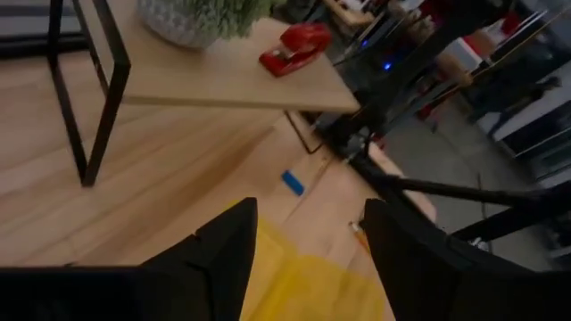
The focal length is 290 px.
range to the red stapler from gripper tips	14in
